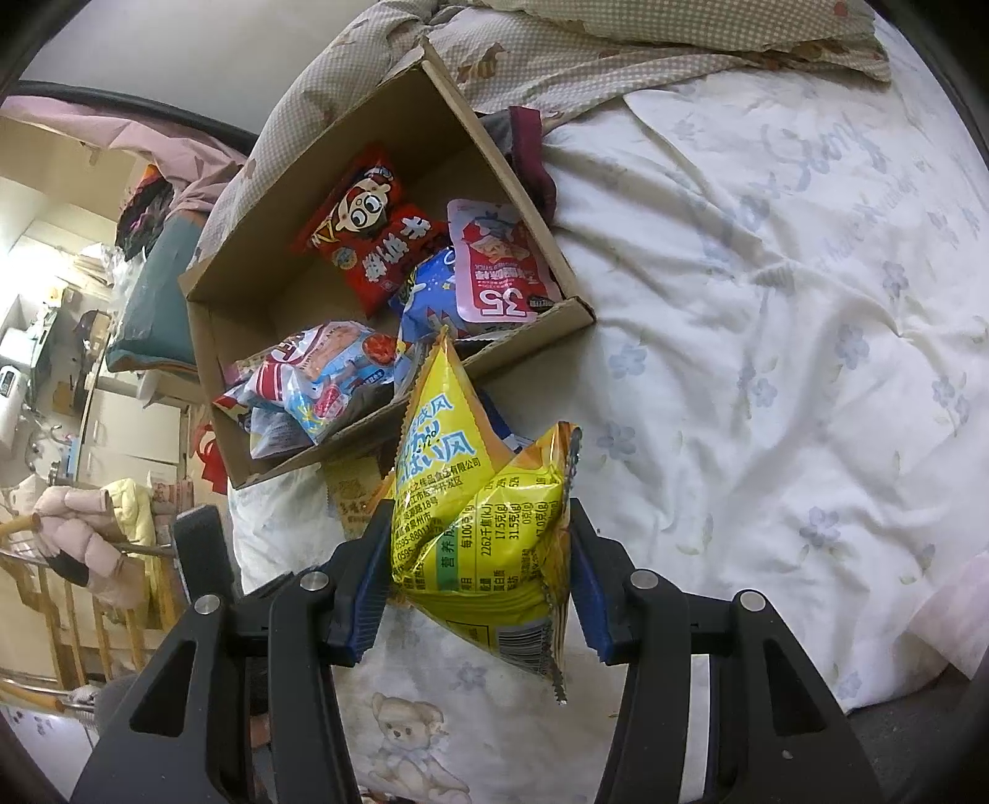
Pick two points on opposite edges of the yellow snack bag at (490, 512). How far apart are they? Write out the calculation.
Physical size ≈ 4.6 cm
Edge pixels: (395, 507), (568, 517)
Apparent size = √((568 - 395)² + (517 - 507)²) = 173 px
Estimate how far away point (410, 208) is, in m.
0.23
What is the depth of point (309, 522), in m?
0.32
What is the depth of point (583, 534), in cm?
9.5
